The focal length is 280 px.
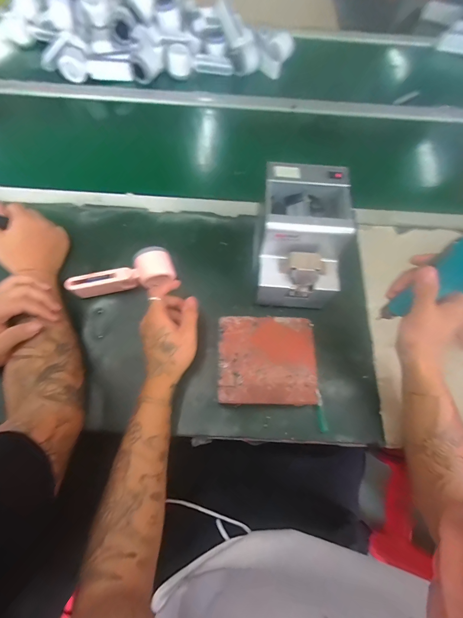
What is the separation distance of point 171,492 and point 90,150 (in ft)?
4.169

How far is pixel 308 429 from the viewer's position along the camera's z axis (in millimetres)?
417

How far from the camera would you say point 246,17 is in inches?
38.05

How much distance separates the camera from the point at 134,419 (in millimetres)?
354

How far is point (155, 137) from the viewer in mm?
1096

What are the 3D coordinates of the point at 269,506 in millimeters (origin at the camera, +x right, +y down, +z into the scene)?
(74, 389, 543)

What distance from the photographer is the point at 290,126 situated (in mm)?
766

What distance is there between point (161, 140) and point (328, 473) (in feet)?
4.082

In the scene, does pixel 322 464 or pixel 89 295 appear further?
pixel 322 464

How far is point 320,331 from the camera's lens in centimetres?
47.4

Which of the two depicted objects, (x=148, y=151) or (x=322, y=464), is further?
(x=148, y=151)

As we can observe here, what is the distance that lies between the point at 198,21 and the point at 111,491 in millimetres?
1002

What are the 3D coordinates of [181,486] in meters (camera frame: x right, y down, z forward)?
(-0.097, 0.346, 0.535)

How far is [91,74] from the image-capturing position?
0.695 m

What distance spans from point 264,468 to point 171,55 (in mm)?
1002

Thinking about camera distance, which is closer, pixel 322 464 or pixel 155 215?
pixel 155 215

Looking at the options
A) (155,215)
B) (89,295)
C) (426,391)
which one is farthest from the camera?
(155,215)

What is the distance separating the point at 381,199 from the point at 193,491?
896mm

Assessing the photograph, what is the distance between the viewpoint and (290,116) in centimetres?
72.7

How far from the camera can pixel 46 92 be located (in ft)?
2.345

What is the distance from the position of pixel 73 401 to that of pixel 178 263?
0.946ft

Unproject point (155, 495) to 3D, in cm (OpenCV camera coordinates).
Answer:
(-9.2, 22.4, 33.2)

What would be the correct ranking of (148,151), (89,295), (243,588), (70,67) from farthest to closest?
(148,151)
(70,67)
(89,295)
(243,588)
